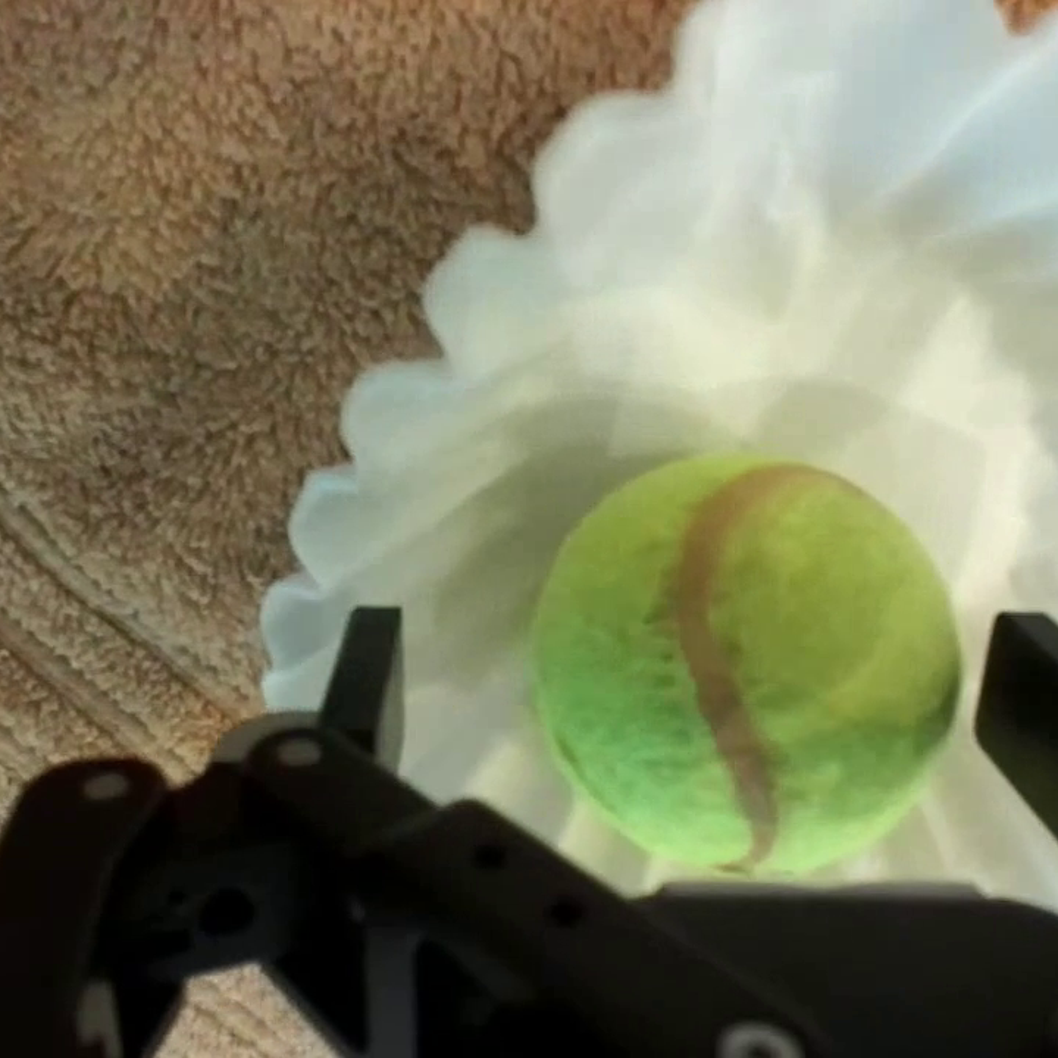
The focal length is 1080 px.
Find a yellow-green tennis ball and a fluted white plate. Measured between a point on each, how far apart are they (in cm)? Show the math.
Yellow-green tennis ball: pixel (750, 660), depth ≈ 14.4 cm
Fluted white plate: pixel (860, 162), depth ≈ 13.8 cm
Gap across the image ≈ 6.6 cm
Depth gap = 14.4 − 13.8 = 0.6 cm
Distance = √(gap across the image² + depth gap²) = √(6.6² + 0.6²) = 6.6 cm
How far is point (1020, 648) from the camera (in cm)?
14.8
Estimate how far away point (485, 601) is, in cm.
18.7
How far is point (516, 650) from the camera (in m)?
0.189
